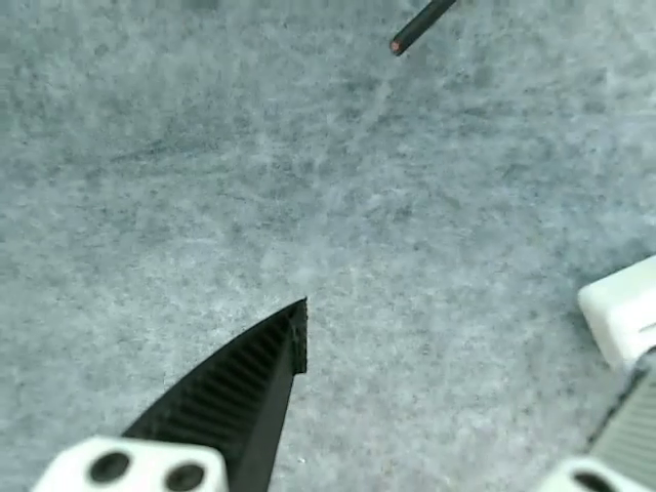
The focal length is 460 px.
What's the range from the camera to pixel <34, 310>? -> 6.4 inches
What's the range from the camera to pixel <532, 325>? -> 5.8 inches
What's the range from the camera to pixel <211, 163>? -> 5.6 inches
